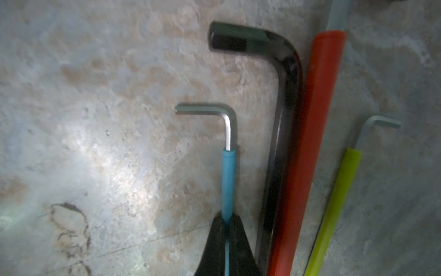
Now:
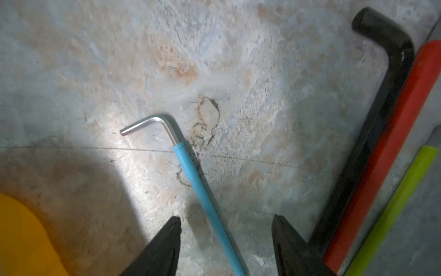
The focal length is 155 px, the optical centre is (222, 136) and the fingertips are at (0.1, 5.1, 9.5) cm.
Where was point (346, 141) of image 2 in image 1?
[257, 178]
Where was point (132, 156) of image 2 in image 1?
out of view
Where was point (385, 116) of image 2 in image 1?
[286, 146]
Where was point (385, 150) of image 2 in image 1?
[297, 180]
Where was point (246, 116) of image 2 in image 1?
[119, 202]
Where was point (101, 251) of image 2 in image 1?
out of view
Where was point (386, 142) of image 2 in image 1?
[296, 171]
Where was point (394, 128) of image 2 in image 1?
[300, 153]
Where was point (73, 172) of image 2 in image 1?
out of view
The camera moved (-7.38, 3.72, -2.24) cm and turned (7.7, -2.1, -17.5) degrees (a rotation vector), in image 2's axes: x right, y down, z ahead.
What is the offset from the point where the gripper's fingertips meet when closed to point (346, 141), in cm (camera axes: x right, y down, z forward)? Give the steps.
Match in image 1: (257, 178)
Lens distortion: small
With the camera's turn undone = (257, 178) rotated by (-7.7, 2.1, 17.5) degrees = (246, 212)
Parallax in x = 246 - 346 = -100 px
Pixels from centre = 246 - 222 = 24 px
Depth = (focal length × move right - pixels from centre × move ahead) / parallax = (155 × (-7.38) - 24 × (-2.24)) / (-100) = (-1143.9 - (-53.76)) / (-100) = -1090.14 / (-100) = 10.9 cm
Right of the camera = (x - centre x) × depth / focal length = (346 - 222) × 10.9 / 155 = 8.7 cm
Down from the camera = (y - centre y) × depth / focal length = (141 - 136) × 10.9 / 155 = 0.4 cm
Offset = (right, down, depth) - fingertips = (8.7, 0.4, 10.9) - (0.1, 5.1, 9.5) = (8.6, -4.7, 1.4) cm
Would closing now pinch that exact spot? no
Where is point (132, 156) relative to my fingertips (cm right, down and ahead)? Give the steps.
Match in image 1: out of view, so can't triangulate
Depth by eye ≈ 9.7 cm
Right of the camera ≈ -5.7 cm
Down from the camera ≈ 1.1 cm
Offset = (right, down, depth) - fingertips = (-5.7, 1.1, 9.7) - (0.1, 5.1, 9.5) = (-5.8, -4.0, 0.2) cm
Would closing now pinch that exact spot? no
